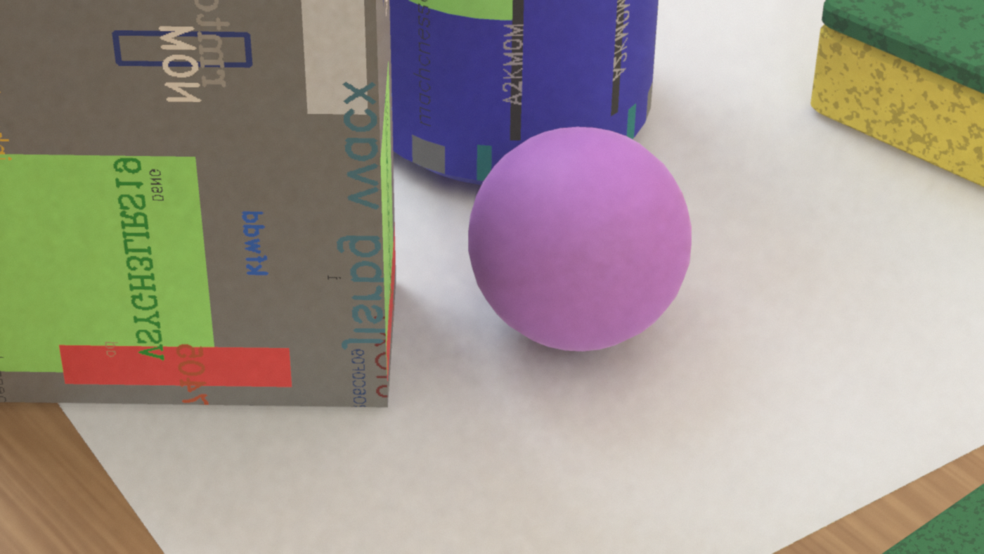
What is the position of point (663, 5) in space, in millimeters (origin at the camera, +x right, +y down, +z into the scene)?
(43, -68, 545)

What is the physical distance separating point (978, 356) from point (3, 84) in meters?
0.204

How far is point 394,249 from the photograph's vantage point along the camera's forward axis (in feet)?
1.490

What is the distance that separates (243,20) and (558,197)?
3.06 inches

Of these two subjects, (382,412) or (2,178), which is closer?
(2,178)

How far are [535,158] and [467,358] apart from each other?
4.7 centimetres

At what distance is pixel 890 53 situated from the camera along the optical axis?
0.485 m

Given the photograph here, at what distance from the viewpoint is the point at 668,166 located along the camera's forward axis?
496 millimetres

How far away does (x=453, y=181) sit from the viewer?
491 millimetres

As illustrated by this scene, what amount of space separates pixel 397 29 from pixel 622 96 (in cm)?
5.3

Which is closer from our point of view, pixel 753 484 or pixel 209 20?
pixel 209 20

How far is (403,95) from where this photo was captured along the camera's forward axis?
1.560ft

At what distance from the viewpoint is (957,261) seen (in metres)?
0.471

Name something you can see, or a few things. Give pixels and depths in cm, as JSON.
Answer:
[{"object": "ball", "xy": [580, 238], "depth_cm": 41.7}]

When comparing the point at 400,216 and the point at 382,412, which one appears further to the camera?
the point at 400,216

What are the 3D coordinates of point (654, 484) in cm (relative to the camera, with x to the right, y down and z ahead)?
(3.2, 4.0, 42.0)

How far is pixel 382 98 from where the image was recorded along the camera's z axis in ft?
1.295

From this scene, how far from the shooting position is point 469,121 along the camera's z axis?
47.1 cm
